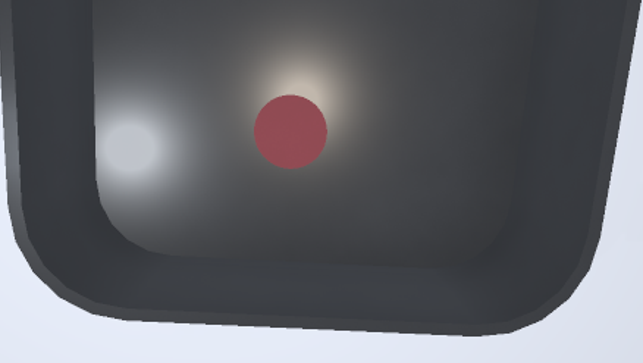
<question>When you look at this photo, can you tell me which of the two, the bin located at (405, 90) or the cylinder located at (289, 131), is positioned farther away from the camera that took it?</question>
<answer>The bin</answer>
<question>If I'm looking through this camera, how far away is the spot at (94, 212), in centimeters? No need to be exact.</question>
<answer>Approximately 27 cm</answer>
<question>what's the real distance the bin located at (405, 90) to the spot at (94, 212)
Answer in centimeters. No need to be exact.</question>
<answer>Approximately 18 cm</answer>
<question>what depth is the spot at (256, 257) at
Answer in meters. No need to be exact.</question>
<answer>Approximately 0.29 m</answer>
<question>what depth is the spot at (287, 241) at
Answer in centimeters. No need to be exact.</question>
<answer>Approximately 29 cm</answer>
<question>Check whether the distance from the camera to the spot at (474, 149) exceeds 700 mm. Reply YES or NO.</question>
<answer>NO</answer>
